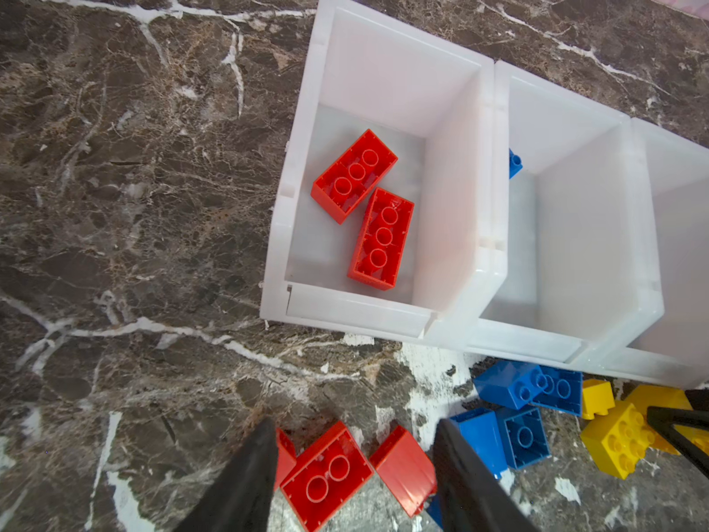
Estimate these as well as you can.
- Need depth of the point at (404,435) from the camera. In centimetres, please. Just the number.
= 20.2
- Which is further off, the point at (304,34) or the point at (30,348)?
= point at (304,34)
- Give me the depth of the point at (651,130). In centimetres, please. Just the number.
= 22.9
